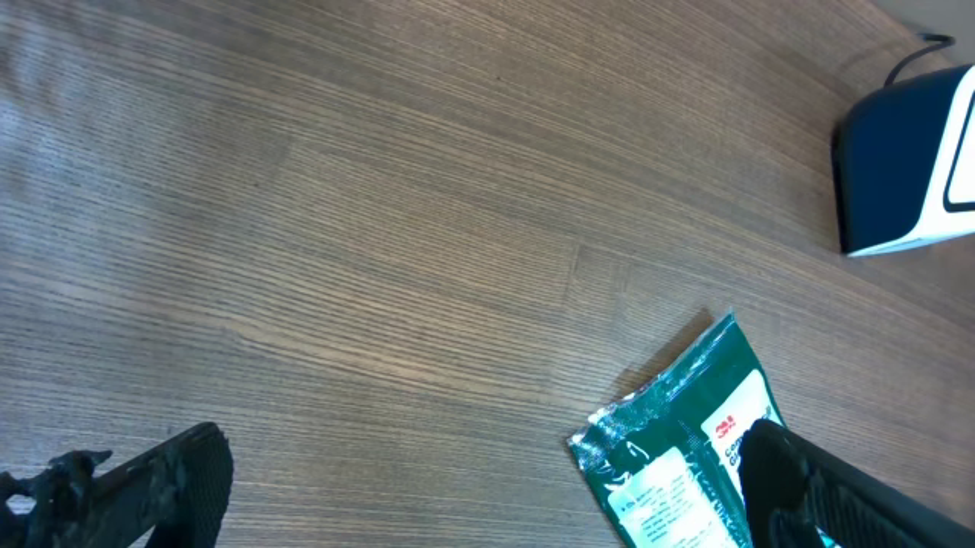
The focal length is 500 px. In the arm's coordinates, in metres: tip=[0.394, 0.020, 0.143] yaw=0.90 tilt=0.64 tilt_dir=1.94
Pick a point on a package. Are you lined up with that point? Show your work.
Package: at (655, 448)
Spot straight below the gripper: (373, 369)
Gap right in the image ~ 0.162 m
Gap up in the image ~ -0.049 m
Image right, in the arm's axes = (cos(yaw), sin(yaw)) = (cos(0.90), sin(0.90)) = (0.622, 0.783)
Image up, in the arm's axes = (-sin(yaw), cos(yaw)) = (-0.783, 0.622)
Move = gap right * image right + gap up * image up = 0.162 * (0.622, 0.783) + (-0.049) * (-0.783, 0.622) = (0.139, 0.096) m
Target = tip + move = (0.394, 0.020) + (0.139, 0.096) = (0.533, 0.116) m
Length of the move = sqrt(0.139**2 + 0.096**2) = 0.169 m
Lined up (within 0.02 m)? 0.169 >= 0.02, so no
